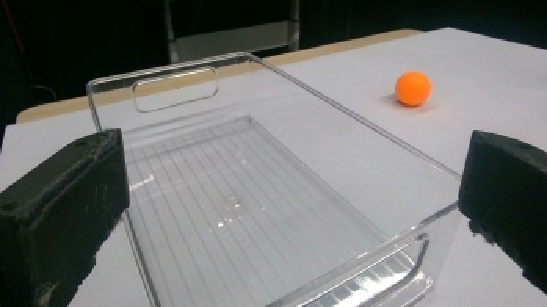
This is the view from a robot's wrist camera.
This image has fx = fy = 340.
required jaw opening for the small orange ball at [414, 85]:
4.1cm
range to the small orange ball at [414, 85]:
39.6cm
